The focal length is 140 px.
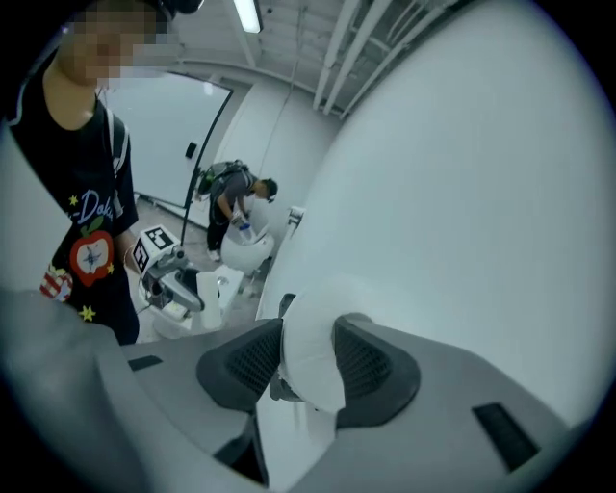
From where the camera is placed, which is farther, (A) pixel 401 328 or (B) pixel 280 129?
(B) pixel 280 129

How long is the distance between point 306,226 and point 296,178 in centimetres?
151.6

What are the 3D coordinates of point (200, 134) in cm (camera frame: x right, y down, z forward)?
(-73.2, -76.1, 70.4)

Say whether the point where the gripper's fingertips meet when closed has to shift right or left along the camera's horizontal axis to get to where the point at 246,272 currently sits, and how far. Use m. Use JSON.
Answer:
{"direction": "left", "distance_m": 0.736}

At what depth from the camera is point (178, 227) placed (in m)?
1.957

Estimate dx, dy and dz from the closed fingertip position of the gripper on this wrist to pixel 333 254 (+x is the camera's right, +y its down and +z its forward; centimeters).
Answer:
(7.3, -3.1, 26.9)

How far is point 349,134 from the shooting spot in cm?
91.3

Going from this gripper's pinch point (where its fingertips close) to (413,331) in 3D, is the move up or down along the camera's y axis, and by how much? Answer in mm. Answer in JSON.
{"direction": "down", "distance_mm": 36}

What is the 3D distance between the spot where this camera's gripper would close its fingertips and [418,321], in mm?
124

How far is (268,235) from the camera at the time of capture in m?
1.640

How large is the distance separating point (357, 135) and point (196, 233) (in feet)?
8.636

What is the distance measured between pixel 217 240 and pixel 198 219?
0.763 m

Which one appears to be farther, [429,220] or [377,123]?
[377,123]

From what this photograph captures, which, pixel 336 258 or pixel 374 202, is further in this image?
pixel 336 258

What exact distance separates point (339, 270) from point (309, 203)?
1.067 metres

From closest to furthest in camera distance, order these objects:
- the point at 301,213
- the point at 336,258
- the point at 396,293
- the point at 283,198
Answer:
the point at 396,293
the point at 336,258
the point at 301,213
the point at 283,198

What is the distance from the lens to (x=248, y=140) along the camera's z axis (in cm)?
184.0

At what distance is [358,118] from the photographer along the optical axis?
890 millimetres

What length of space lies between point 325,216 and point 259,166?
1956 millimetres

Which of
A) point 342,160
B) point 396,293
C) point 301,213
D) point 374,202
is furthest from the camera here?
point 301,213

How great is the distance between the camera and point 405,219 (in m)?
0.194

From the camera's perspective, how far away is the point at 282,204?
221.6 centimetres

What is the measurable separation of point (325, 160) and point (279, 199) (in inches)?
36.20

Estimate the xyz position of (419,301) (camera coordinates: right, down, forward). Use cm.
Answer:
(12.0, 6.0, 12.9)

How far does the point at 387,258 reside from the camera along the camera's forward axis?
0.658 feet

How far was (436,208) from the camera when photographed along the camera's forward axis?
14.7cm

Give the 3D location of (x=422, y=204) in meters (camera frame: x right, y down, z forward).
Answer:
(0.162, -0.059, 0.172)
